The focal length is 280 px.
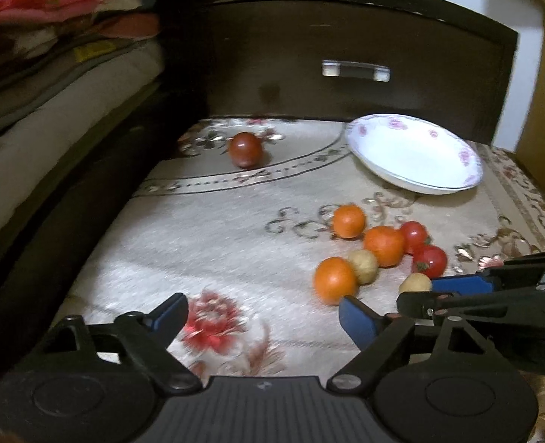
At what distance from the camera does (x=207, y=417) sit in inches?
1.80

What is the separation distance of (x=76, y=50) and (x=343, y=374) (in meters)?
0.345

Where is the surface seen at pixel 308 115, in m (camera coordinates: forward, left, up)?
(0.399, -0.055, 0.160)

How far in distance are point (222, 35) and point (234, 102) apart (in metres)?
0.107

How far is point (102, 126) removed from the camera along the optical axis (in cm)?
25.4

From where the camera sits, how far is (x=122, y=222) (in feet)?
0.839

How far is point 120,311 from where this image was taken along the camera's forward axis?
18.3 centimetres

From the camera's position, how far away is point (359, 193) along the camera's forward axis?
28.7 centimetres

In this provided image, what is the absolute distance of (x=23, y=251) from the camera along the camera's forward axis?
0.502 ft

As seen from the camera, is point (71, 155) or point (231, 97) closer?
point (71, 155)

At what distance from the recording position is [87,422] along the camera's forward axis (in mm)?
36

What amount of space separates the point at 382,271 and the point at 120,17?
40.7 centimetres

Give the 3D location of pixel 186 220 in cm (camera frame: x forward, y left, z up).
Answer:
(25.9, 8.2, 0.2)

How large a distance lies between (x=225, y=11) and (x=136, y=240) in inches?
12.46

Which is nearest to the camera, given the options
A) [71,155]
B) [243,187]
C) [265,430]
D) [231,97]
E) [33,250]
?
[265,430]

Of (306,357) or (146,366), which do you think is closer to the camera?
(146,366)

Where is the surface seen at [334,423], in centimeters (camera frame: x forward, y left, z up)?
(4.4, -1.3, -4.0)

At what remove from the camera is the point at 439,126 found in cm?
37.0

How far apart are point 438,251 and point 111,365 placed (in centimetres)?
22.1

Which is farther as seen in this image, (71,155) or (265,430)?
(71,155)

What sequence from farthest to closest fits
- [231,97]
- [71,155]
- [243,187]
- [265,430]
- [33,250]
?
1. [231,97]
2. [243,187]
3. [71,155]
4. [33,250]
5. [265,430]

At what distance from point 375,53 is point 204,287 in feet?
1.185

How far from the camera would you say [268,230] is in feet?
0.817
